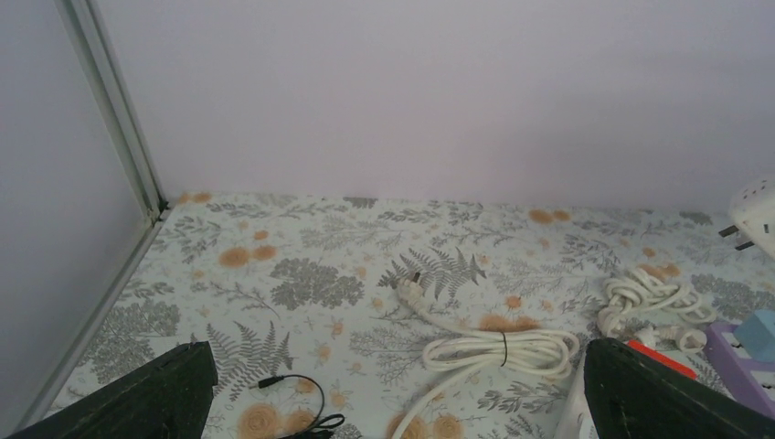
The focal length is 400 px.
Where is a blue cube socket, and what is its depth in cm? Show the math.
Pixel: (754, 333)
Edges: (754, 312), (754, 358)
Size in the image = 358 - 312 = 46 px
True size ≈ 5.4 cm
Distance from the camera = focal length * true size / size in the image = 400 * 5.4 / 46 = 47.0 cm
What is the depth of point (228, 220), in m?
0.61
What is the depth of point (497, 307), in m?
0.52
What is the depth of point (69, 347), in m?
0.46
